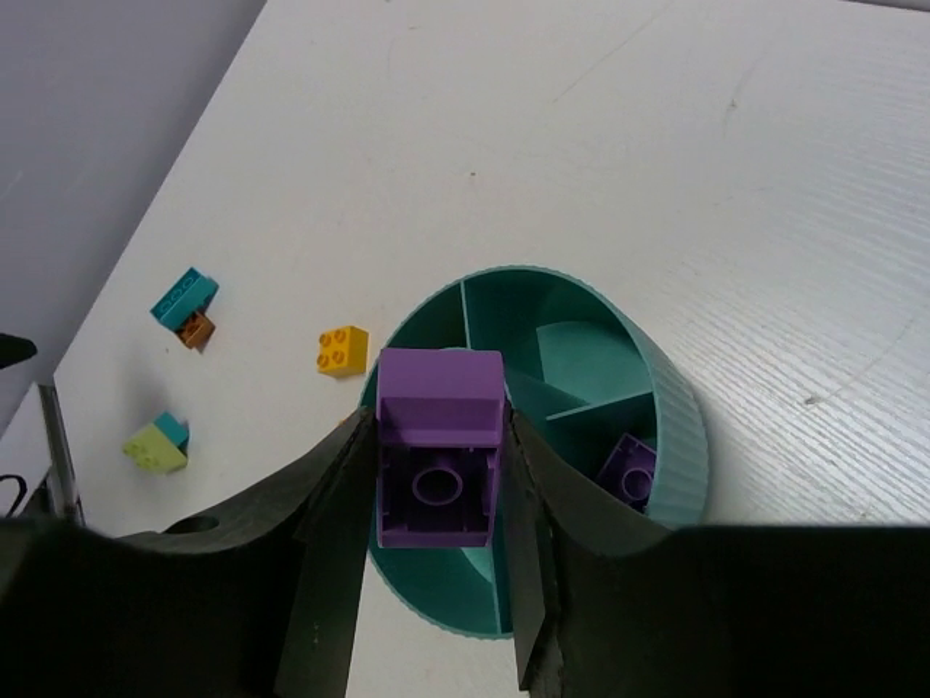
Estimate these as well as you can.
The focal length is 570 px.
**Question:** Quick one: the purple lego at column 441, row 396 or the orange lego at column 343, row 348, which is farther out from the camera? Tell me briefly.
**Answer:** It would be the orange lego.

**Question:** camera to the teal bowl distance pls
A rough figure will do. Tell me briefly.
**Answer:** 285 millimeters from the camera.

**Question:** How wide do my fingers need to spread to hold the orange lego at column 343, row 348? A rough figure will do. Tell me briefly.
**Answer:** Best guess: 35 millimeters.

